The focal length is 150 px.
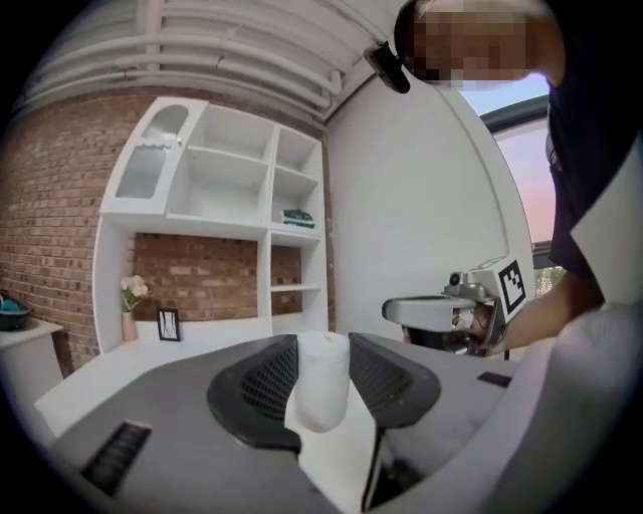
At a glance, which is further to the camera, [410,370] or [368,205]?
[368,205]

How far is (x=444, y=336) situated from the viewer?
0.530 feet

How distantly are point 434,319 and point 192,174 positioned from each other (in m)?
1.058

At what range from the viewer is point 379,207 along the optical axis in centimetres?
94.3

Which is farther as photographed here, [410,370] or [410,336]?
[410,336]

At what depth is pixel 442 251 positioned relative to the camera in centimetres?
64.9

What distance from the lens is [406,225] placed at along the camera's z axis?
0.803 m

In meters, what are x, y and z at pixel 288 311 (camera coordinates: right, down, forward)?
(-0.228, 0.366, 0.966)

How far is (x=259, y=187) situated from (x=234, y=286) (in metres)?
0.604

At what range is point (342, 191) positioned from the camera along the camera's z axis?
1.211m

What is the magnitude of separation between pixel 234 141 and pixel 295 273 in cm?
98.7

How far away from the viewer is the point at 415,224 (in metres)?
0.763

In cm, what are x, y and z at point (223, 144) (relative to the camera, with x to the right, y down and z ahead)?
(-64.3, -73.2, 74.2)

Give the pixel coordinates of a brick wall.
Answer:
(50, 232)

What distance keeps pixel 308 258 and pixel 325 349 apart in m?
0.792

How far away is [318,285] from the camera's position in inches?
30.67

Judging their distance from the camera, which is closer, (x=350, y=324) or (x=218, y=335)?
(x=218, y=335)

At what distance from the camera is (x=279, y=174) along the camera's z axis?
0.738m
